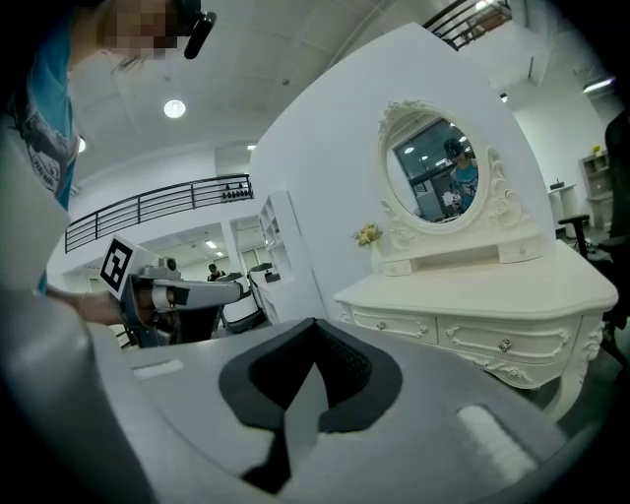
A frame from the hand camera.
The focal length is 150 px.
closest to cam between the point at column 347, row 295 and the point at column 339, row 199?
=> the point at column 347, row 295
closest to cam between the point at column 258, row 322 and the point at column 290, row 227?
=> the point at column 290, row 227
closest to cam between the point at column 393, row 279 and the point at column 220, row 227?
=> the point at column 393, row 279
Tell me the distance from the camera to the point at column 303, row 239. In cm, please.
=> roughly 178 cm
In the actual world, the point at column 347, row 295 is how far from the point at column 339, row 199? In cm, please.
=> roughly 74 cm
